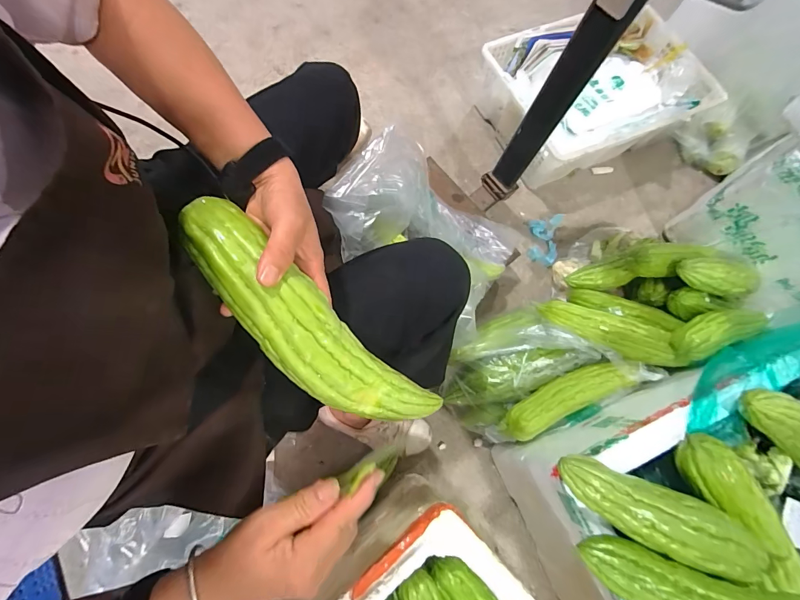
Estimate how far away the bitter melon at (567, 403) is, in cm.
66.6
